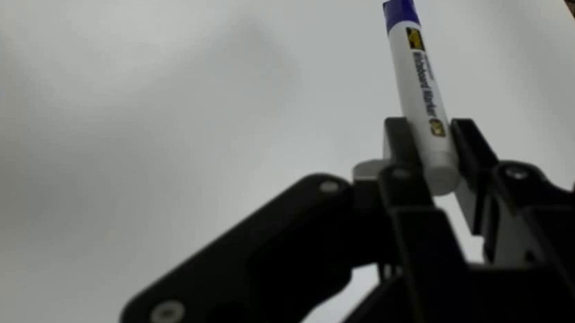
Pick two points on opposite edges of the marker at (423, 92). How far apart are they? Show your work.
Real size ≈ 1.4 cm
Edges: (399, 100), (438, 88)
Apparent size = √((438 - 399)² + (100 - 88)²) = 41 px
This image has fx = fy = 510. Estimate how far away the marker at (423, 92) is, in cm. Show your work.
Distance = focal length × real size / apparent size = 510 × 1.4 / 41 = 17.4 cm
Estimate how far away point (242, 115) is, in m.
0.32
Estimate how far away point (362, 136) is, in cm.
37.7
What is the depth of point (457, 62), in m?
0.43
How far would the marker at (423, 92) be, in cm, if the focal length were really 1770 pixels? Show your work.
Distance = focal length × real size / apparent size = 1770 × 1.4 / 41 = 60.4 cm
